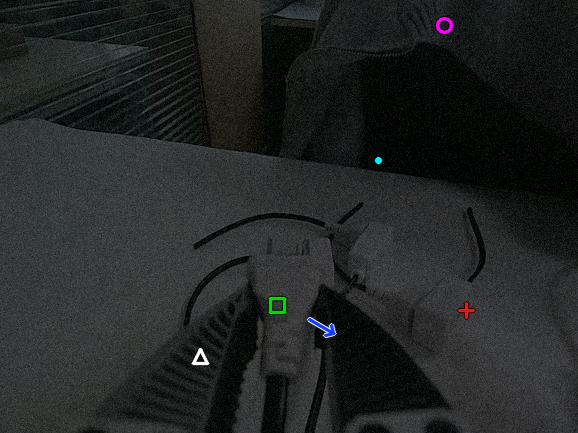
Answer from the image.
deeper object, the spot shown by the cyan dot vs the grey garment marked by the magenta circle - the spot shown by the cyan dot
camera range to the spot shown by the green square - 12 centimeters
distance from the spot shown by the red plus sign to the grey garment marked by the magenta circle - 24 centimeters
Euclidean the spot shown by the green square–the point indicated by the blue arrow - 2 centimeters
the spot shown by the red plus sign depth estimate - 27 centimeters
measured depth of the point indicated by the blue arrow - 11 centimeters
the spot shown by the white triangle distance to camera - 9 centimeters
